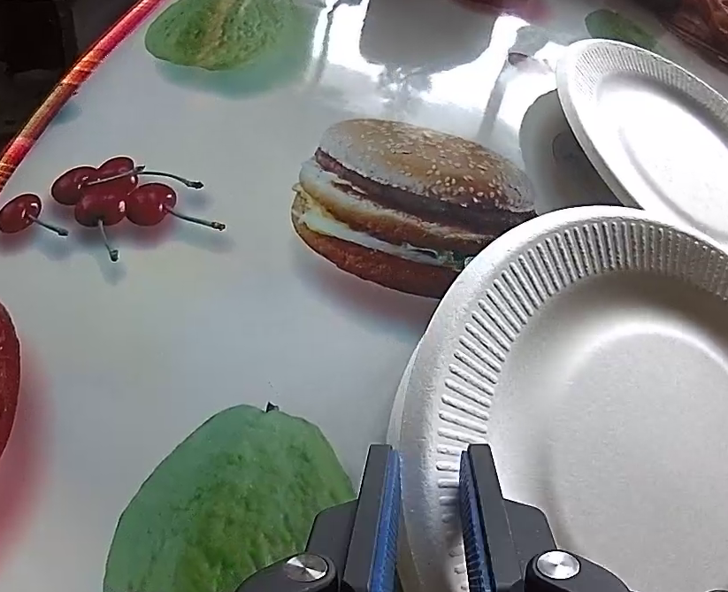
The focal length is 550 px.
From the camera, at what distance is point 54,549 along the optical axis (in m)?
0.118

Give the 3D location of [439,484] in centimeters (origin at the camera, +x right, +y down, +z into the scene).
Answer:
(1.7, 4.3, 11.9)

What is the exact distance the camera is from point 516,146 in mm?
228

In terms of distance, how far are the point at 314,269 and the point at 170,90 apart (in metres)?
0.107

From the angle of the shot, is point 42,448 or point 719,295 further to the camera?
point 719,295

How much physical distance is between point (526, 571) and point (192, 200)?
157mm

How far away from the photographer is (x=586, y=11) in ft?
1.085

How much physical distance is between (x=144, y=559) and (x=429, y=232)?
0.463 ft

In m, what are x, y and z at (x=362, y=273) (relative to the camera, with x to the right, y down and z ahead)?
(-0.001, -0.007, 0.179)

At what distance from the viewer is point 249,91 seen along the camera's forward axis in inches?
8.46

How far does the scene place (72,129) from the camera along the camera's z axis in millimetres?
190

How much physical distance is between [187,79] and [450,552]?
205 millimetres

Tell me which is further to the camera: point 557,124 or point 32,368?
point 557,124

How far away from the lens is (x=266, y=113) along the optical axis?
0.209m

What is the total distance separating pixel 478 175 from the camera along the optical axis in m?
0.213

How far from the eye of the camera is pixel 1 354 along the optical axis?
0.141 metres

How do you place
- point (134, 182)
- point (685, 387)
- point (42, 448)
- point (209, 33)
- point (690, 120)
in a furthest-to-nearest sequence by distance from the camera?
point (690, 120) > point (209, 33) > point (134, 182) > point (685, 387) > point (42, 448)

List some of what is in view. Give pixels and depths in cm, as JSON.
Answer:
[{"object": "white ribbed paper plate", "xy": [640, 429], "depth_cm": 14.8}]
